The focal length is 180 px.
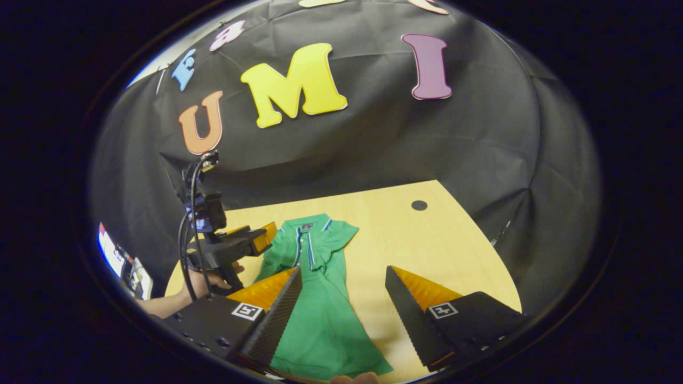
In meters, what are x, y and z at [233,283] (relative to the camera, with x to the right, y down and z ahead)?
(-0.170, 0.153, 0.191)

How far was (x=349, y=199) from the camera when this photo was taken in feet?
2.082

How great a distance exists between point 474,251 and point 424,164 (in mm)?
407

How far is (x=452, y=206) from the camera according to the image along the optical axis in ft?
1.627

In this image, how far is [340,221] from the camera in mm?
533

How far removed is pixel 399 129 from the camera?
51.3 cm

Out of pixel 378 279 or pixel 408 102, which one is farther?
pixel 408 102

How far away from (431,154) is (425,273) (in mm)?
471

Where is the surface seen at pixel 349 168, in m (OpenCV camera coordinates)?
(0.027, -0.119, 0.632)

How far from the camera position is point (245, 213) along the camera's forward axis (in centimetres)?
66.2

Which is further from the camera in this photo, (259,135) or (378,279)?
(259,135)

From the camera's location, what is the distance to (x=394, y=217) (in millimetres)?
511

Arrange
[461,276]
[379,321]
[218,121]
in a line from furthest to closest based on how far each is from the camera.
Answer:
[218,121] > [461,276] > [379,321]

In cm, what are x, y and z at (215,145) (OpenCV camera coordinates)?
(-55.0, -25.3, 55.3)

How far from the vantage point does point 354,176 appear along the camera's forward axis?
65.5 centimetres

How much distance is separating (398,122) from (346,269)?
52.4 centimetres

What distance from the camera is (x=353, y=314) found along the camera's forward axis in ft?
0.905

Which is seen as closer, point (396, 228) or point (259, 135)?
point (396, 228)

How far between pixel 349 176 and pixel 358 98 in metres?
0.331

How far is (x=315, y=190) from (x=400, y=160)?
1.212 feet

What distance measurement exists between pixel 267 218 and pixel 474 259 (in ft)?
2.303

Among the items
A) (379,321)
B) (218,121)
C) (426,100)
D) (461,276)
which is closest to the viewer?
(379,321)

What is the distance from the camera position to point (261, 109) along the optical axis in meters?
0.483
